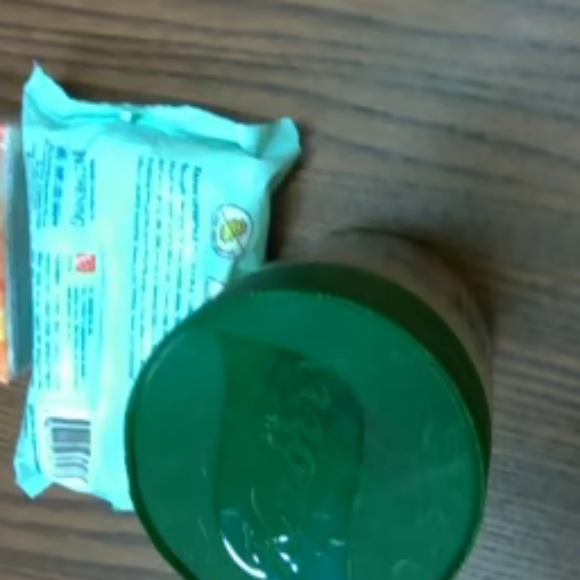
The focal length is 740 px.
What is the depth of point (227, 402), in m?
0.129
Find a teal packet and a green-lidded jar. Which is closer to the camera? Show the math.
Teal packet: at (155, 175), depth ≈ 18.2 cm
Green-lidded jar: at (311, 397), depth ≈ 12.5 cm
Depths: 12.5 < 18.2
Closer: green-lidded jar
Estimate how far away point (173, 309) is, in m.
0.192
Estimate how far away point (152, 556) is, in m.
0.239
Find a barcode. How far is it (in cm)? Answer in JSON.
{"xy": [64, 431], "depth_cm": 21.2}
